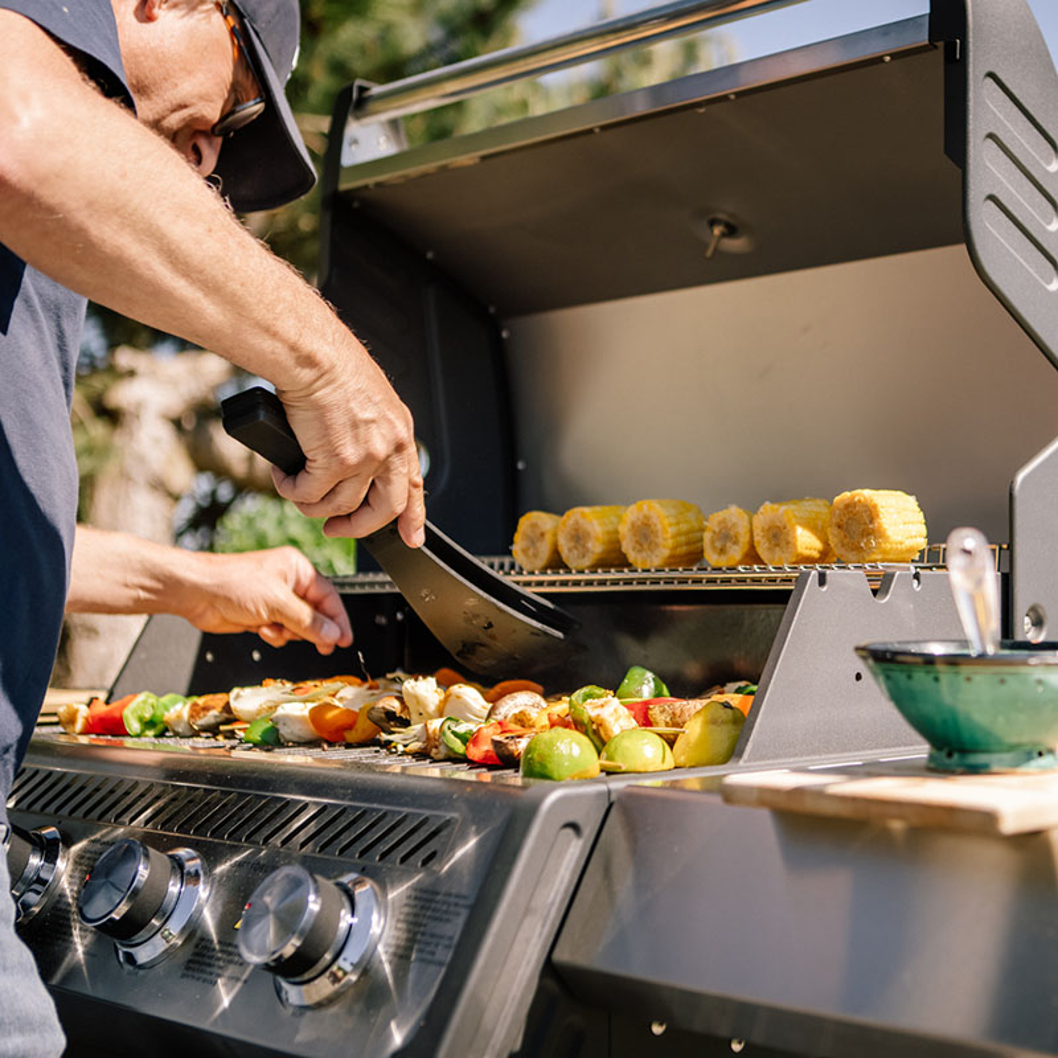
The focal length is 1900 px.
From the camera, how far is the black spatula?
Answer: 1.46 metres
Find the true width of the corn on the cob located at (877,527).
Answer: 0.06 metres
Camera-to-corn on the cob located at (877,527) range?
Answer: 1.51 metres
